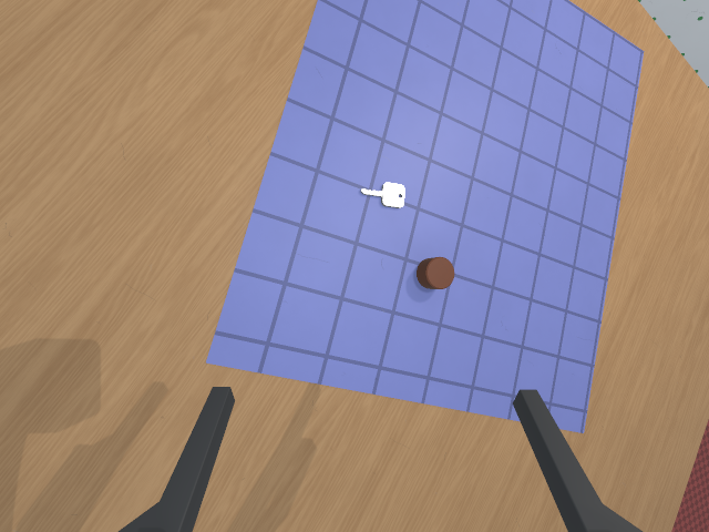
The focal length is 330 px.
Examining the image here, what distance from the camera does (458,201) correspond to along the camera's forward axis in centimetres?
33.7

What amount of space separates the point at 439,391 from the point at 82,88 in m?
0.39

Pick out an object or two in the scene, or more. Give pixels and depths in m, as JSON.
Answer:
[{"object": "cylinder", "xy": [435, 273], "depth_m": 0.302}, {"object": "key", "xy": [389, 194], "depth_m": 0.311}]

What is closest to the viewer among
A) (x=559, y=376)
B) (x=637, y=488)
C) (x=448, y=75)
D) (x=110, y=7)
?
(x=110, y=7)

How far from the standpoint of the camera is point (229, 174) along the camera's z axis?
0.27 meters

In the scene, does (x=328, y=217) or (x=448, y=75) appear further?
(x=448, y=75)

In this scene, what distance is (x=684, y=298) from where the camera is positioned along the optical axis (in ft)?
1.44

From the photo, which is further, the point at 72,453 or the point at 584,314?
the point at 584,314

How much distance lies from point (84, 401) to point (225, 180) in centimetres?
19.3

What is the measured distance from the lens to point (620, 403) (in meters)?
0.39

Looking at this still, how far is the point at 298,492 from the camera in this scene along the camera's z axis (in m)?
0.28

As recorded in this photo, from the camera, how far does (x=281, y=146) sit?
286 mm

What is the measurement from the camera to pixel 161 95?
26.0cm

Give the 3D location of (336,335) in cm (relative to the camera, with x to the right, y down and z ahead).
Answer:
(-1.6, 6.2, 29.2)

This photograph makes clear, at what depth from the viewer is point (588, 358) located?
38.1 centimetres

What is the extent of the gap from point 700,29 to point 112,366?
0.83 m

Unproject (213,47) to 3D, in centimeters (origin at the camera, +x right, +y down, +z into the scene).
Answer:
(-11.8, -18.2, 27.3)

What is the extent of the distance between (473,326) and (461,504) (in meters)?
0.17
